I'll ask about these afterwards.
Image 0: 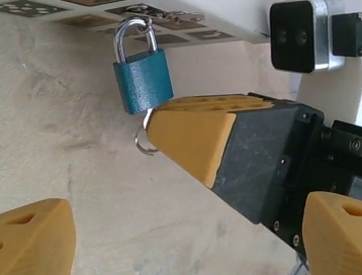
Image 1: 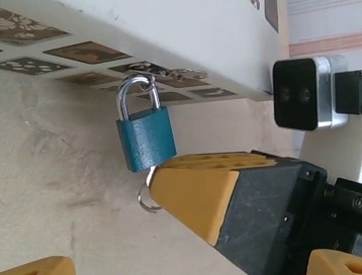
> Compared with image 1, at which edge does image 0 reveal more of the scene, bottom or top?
Bottom
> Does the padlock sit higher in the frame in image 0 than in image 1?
Yes
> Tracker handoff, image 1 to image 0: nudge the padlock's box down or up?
Up
